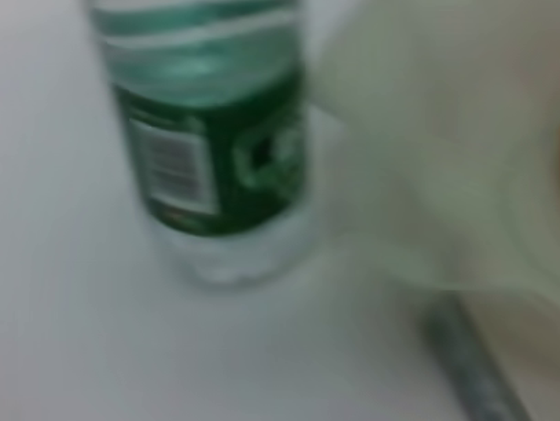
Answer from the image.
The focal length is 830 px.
Q1. How long would a straight line from the surface at column 291, row 270 to the surface at column 164, row 116 be?
a) 8 cm b) 4 cm
A1. a) 8 cm

Q2. How long would a straight line from the surface at column 476, row 131 to the surface at column 201, row 300 be?
a) 12 cm b) 7 cm c) 21 cm
A2. a) 12 cm

Q3. How long would a straight line from the surface at column 352, row 284 to the surface at column 156, row 87 be?
a) 91 cm b) 21 cm c) 44 cm d) 10 cm
A3. d) 10 cm

Q4. How far away from the viewer does the surface at column 164, row 116 sit?
a) 13 cm b) 22 cm
A4. b) 22 cm

Q5. Depth to the surface at column 156, row 87, please.
a) 68 cm b) 39 cm c) 12 cm d) 22 cm
A5. d) 22 cm

Q6. What is the distance between the camera and the surface at column 352, row 284?
a) 28 cm b) 14 cm c) 7 cm
A6. a) 28 cm

Q7. Could you estimate how far the surface at column 70, row 70 is from the camera?
a) 36 cm b) 17 cm
A7. a) 36 cm

Q8. Camera-to-surface at column 201, row 300 range?
a) 28 cm b) 43 cm c) 67 cm
A8. a) 28 cm

